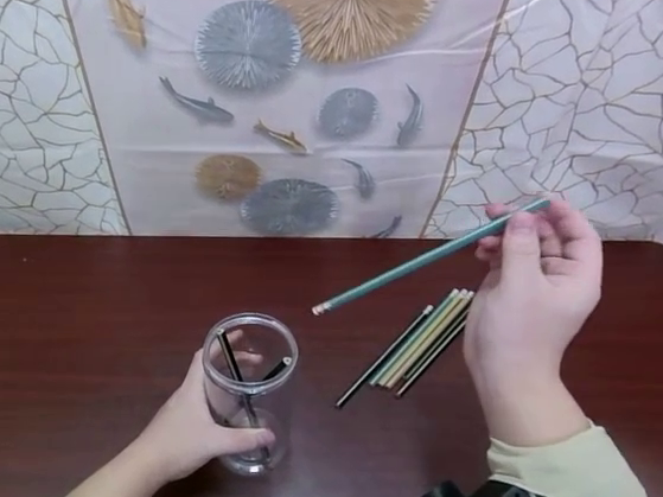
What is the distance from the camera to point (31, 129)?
22.86 inches

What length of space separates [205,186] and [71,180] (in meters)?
0.163

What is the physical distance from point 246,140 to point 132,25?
0.590ft

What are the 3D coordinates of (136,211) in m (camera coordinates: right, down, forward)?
(-0.256, -0.054, 0.726)

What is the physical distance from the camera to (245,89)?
560 millimetres

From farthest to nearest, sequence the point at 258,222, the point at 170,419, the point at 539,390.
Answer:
the point at 258,222, the point at 170,419, the point at 539,390

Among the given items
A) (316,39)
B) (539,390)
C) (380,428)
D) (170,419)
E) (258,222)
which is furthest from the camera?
(258,222)

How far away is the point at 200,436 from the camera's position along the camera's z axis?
0.455 metres

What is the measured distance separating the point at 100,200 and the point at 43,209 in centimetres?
7.9

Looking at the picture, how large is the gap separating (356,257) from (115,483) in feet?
1.490

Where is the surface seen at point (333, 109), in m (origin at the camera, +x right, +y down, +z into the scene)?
(0.002, -0.161, 0.593)

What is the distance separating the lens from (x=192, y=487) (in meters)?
0.524

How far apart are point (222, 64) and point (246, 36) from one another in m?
0.040

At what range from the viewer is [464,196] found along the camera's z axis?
72.0 centimetres

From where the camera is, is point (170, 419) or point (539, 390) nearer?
point (539, 390)

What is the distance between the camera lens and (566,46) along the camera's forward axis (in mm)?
558

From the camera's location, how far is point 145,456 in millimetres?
442

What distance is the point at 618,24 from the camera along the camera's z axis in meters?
0.557

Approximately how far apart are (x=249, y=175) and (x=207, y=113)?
11.0 centimetres

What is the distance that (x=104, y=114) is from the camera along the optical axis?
1.910ft

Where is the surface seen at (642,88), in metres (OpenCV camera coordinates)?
(0.307, -0.177, 0.609)

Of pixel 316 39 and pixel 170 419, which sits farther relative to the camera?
pixel 316 39

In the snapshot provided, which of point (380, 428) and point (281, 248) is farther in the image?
point (281, 248)
